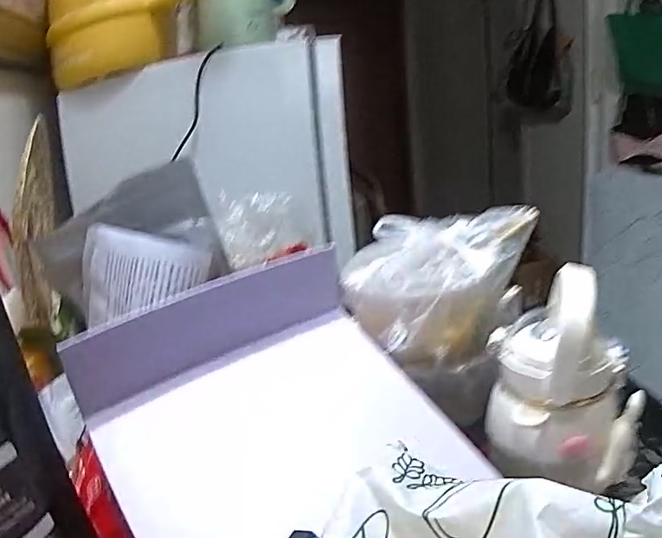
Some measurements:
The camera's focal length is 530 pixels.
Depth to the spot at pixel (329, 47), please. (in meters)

0.91 m

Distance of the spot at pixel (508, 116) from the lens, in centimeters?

280 cm

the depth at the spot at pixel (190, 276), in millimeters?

471 mm

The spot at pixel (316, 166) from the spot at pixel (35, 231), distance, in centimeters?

55 cm

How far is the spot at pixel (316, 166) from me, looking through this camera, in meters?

0.97 m

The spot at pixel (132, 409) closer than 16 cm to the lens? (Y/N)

N

